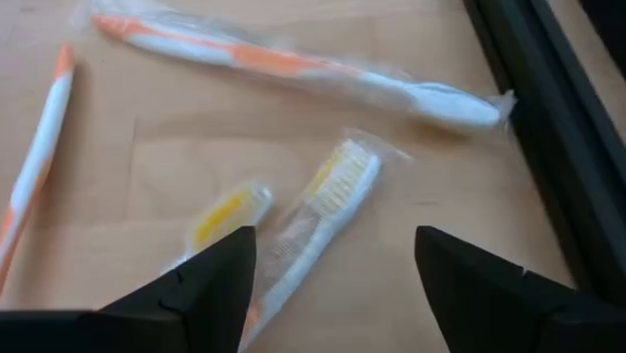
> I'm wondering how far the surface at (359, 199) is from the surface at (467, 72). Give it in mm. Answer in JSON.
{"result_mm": 74}
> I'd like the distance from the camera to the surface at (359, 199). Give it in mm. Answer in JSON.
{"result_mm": 124}
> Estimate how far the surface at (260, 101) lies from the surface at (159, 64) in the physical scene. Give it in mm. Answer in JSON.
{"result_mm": 55}
